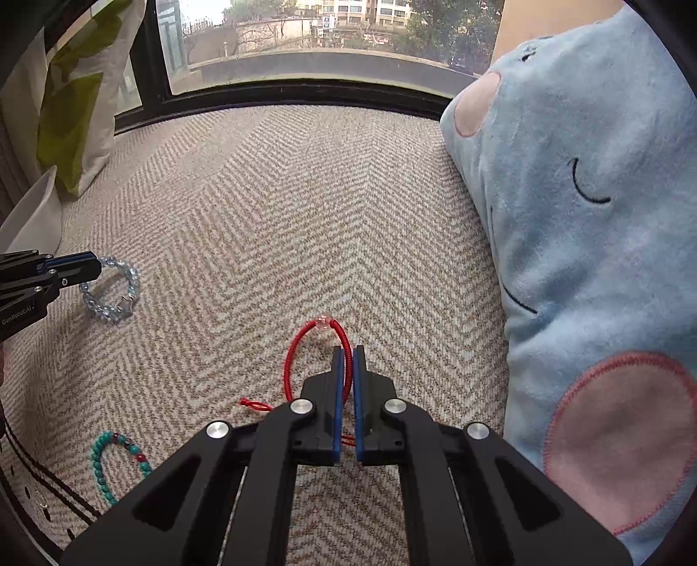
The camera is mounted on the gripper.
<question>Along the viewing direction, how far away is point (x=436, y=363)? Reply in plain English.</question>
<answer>The distance from the camera to point (x=436, y=363) is 14.4 cm.</answer>
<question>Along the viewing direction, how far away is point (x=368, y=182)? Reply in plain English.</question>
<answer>The distance from the camera to point (x=368, y=182) is 22.6 cm.</answer>
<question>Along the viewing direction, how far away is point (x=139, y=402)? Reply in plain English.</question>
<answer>The distance from the camera to point (x=139, y=402) is 11.8 cm.</answer>
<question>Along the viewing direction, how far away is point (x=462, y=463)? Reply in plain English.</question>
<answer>The distance from the camera to point (x=462, y=463) is 6.2 cm.</answer>
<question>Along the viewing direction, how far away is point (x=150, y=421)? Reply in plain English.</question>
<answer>The distance from the camera to point (x=150, y=421) is 11.3 cm.</answer>
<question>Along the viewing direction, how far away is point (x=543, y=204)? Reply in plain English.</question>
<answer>The distance from the camera to point (x=543, y=204) is 10.2 cm.</answer>
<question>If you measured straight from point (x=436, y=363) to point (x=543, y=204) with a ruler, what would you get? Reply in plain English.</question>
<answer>The vector from point (x=436, y=363) to point (x=543, y=204) has a length of 10.6 cm.</answer>
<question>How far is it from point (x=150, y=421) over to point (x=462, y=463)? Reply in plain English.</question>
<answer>The real-world distance between point (x=150, y=421) and point (x=462, y=463) is approximately 16.3 cm.</answer>
